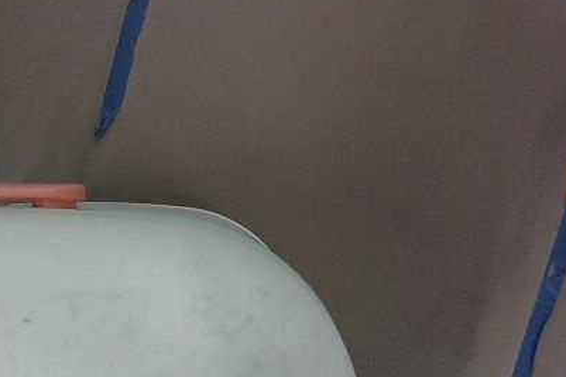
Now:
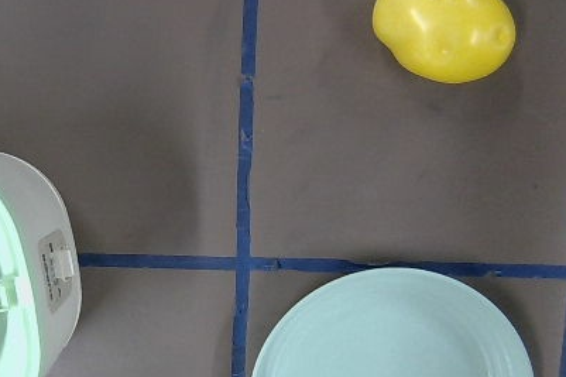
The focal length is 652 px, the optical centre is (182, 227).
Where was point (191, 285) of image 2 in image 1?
out of view
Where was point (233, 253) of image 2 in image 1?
out of view
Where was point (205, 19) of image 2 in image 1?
[545, 104]
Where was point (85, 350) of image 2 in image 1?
out of view
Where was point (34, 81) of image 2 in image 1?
[286, 128]
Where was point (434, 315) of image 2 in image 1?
out of view
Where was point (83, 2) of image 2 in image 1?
[385, 40]
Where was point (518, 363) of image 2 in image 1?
out of view
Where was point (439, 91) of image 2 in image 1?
out of view
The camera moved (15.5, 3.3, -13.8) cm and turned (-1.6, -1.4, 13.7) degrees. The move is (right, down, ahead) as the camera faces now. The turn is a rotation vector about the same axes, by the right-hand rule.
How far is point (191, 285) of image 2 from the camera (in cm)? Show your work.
Match in image 1: out of view, so can't triangulate
Depth by eye ≈ 48.8 cm
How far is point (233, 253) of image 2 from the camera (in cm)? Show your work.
Match in image 1: out of view, so can't triangulate
Depth by eye ≈ 48.3 cm
